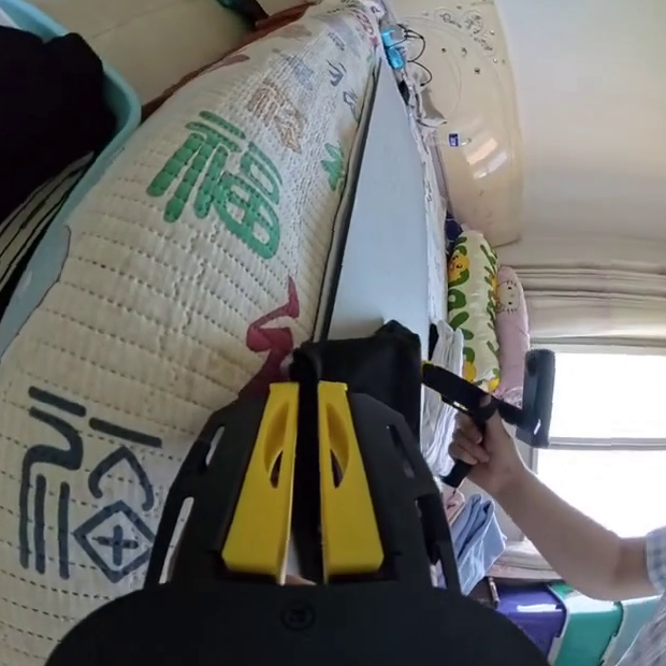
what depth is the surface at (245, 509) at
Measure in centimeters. It's roughly 6.4 centimeters from the lens.
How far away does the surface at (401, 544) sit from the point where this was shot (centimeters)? About 5.8 centimeters from the camera.
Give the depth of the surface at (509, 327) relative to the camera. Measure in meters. I'd say 1.411 meters.
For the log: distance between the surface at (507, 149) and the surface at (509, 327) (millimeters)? I get 908 millimeters.
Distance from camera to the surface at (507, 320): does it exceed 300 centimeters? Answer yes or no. No
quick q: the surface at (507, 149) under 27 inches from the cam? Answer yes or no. No
